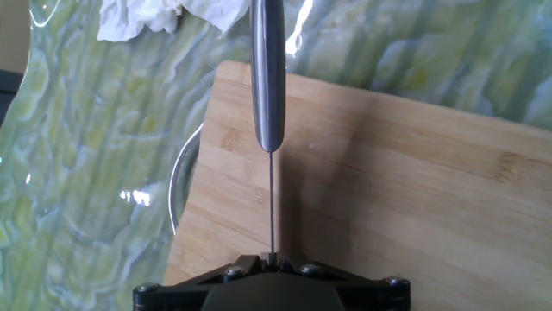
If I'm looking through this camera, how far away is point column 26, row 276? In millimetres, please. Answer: About 502 mm from the camera.
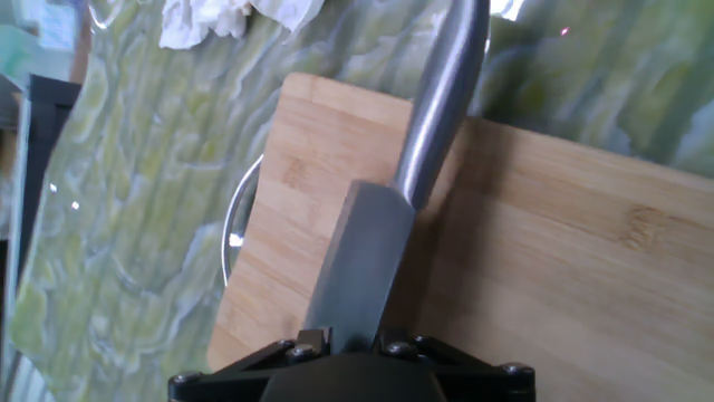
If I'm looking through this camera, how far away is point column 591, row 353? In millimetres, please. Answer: About 227 mm from the camera.
